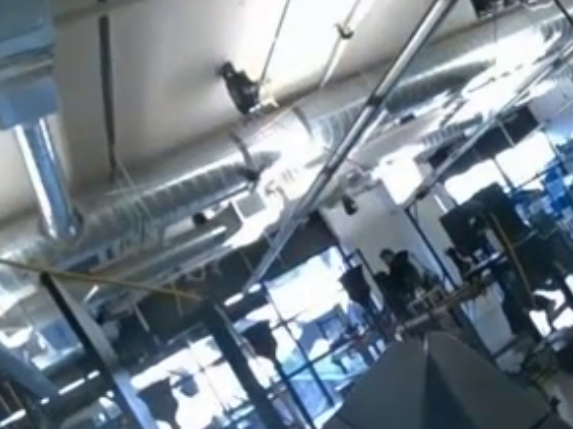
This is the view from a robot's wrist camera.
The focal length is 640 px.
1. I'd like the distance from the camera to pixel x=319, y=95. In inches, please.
207.2 in from the camera.
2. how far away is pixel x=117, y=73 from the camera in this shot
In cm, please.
About 381.5 cm from the camera.
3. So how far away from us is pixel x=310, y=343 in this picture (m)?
Roughly 4.980 m from the viewpoint.
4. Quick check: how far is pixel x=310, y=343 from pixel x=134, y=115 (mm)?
approx 2124 mm
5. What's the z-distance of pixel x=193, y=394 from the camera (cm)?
I'd say 407.7 cm.
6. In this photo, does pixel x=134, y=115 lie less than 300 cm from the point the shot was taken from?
nope
